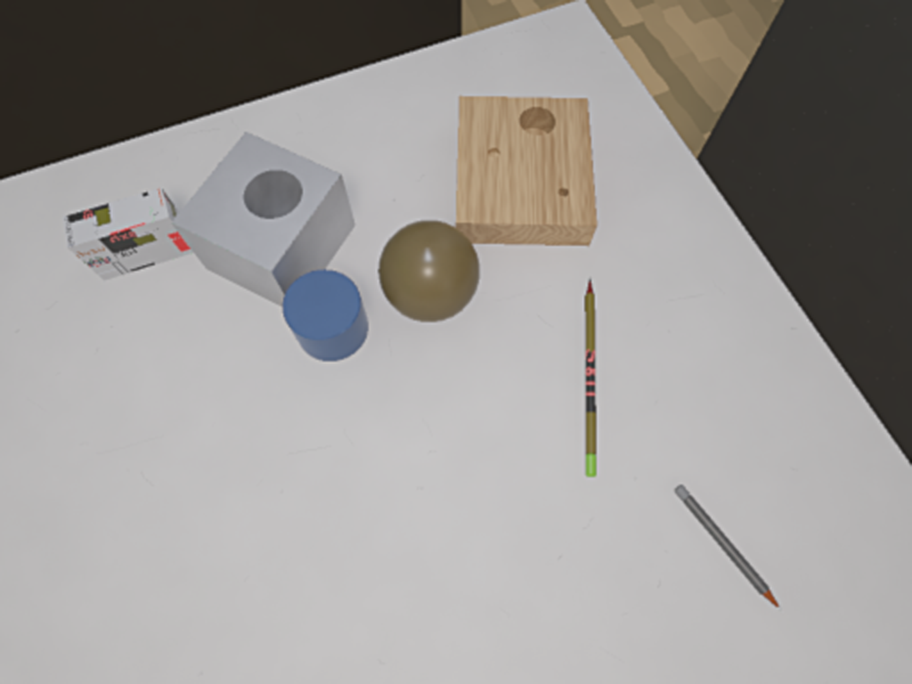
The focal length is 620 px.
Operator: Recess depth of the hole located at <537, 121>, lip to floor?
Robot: Around 1 inch.
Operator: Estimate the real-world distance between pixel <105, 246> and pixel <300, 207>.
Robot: Around 5 inches.
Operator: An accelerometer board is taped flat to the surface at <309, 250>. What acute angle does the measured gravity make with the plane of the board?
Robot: Around 0°.
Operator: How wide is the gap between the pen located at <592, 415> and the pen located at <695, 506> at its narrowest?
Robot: Around 2 inches.
